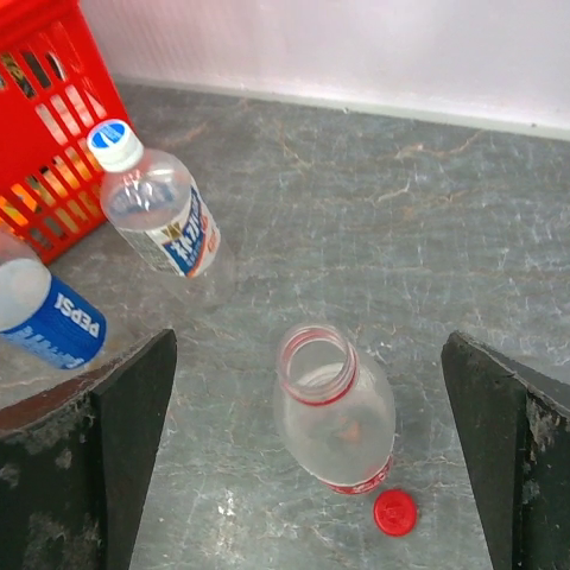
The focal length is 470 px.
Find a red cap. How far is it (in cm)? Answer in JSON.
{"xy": [394, 511], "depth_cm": 33.7}
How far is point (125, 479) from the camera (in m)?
0.109
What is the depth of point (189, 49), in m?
0.625
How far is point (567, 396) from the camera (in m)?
0.092
